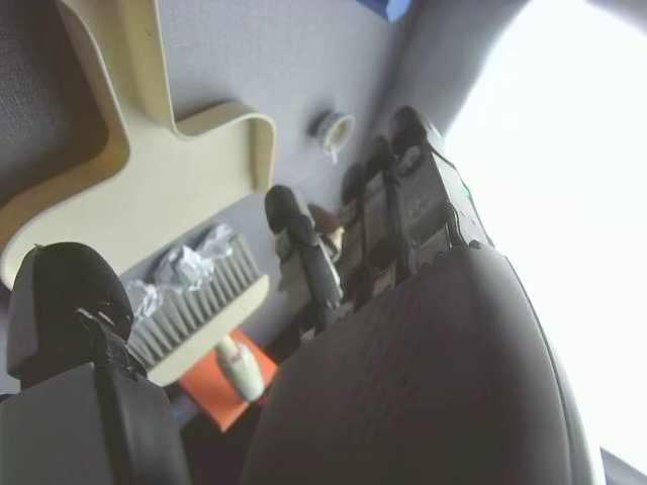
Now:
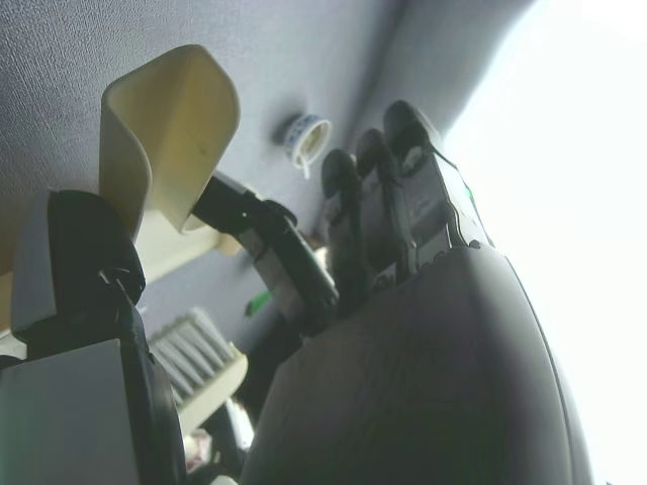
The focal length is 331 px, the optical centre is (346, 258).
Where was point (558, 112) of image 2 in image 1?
[542, 104]
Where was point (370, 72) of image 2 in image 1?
[386, 76]
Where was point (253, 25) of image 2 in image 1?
[298, 49]
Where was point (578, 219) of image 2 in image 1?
[567, 197]
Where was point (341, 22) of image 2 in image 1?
[360, 40]
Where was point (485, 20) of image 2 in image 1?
[477, 32]
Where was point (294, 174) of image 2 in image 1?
[324, 162]
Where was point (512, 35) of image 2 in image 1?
[498, 44]
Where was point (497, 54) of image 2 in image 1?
[488, 58]
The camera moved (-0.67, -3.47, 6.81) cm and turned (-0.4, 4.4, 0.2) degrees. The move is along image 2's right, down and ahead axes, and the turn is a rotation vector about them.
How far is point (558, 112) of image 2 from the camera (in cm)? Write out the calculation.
Match in image 1: (542, 104)
Lens distortion: small
With the camera's turn undone = (542, 104) rotated by (0.4, -4.4, -0.2) degrees = (509, 107)
Disparity in x = 509 - 558 = -49 px
Pixels from centre = 509 - 346 = 163 px
Depth = (focal length * move right - pixels from centre * move ahead) / disparity = (331 * (-0.67) - 163 * 6.81) / (-49) = (-221.77 - 1110.03) / (-49) = -1331.8 / (-49) = 27.2 cm
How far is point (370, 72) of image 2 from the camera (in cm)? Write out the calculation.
Match in image 1: (386, 76)
Lens distortion: small
With the camera's turn undone = (386, 76) rotated by (0.4, -4.4, -0.2) degrees = (360, 74)
Disparity in x = 360 - 370 = -10 px
Pixels from centre = 360 - 346 = 14 px
Depth = (focal length * move right - pixels from centre * move ahead) / disparity = (331 * (-0.67) - 14 * 6.81) / (-10) = (-221.77 - 95.34) / (-10) = -317.11 / (-10) = 31.7 cm
